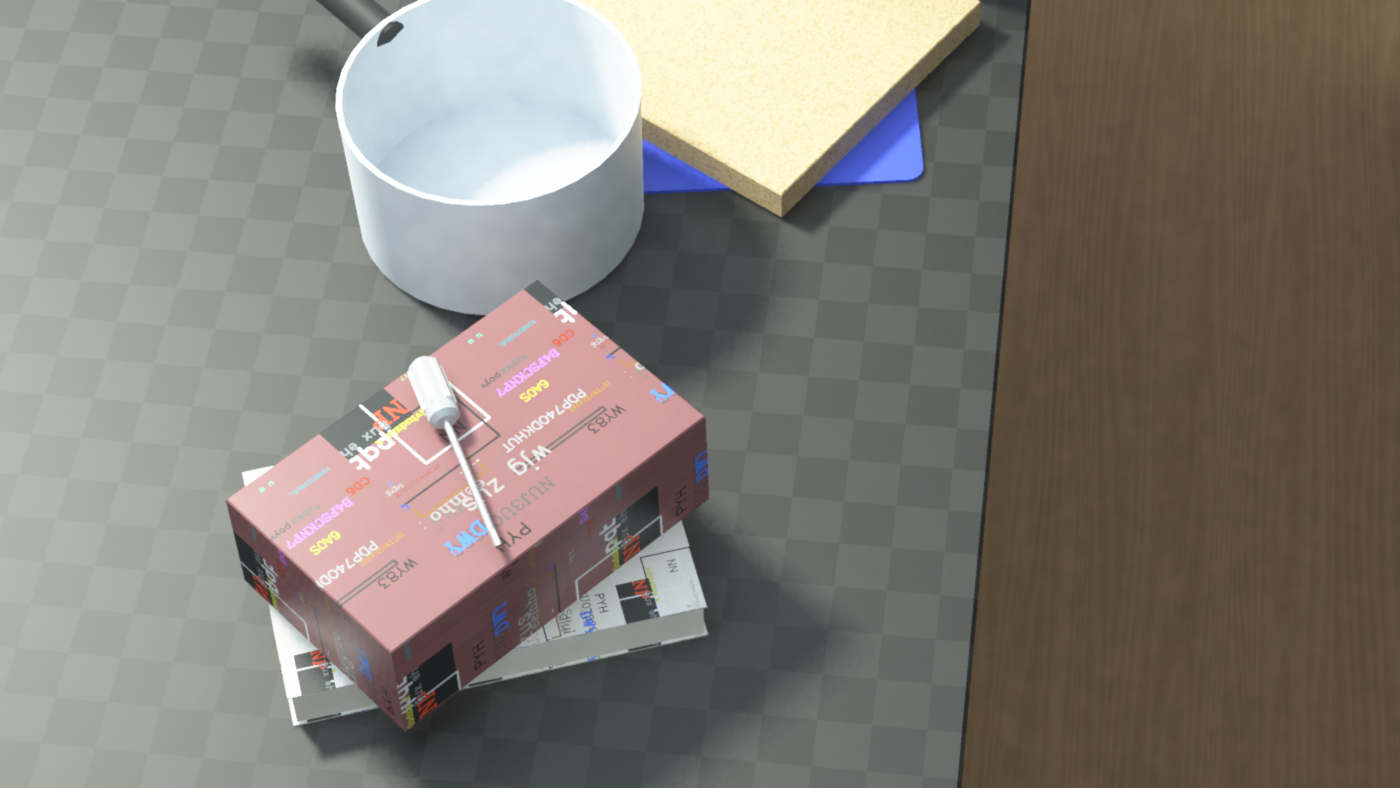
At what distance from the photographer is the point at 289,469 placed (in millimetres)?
1651

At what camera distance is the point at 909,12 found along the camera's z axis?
6.394 feet

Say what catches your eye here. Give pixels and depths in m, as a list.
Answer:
- screwdriver (444, 417): 1.653 m

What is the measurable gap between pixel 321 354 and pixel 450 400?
189 mm

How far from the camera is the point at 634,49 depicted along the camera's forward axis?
193.6cm

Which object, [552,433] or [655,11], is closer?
[552,433]

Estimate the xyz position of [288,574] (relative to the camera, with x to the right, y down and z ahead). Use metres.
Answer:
(-0.206, 0.090, 1.632)

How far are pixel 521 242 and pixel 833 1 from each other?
0.946 feet

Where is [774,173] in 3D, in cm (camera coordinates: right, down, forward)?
(4.3, -12.6, 187.0)

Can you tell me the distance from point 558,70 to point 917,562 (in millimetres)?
386

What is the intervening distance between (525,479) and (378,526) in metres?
0.078

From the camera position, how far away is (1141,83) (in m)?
2.898

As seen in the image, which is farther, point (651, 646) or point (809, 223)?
point (809, 223)

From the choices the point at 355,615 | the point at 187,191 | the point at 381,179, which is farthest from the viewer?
the point at 187,191

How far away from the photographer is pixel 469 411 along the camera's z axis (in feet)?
5.484

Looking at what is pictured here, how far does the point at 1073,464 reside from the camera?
2633 mm

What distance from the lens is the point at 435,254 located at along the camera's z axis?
180.2cm

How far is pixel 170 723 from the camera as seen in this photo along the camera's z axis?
1673 millimetres
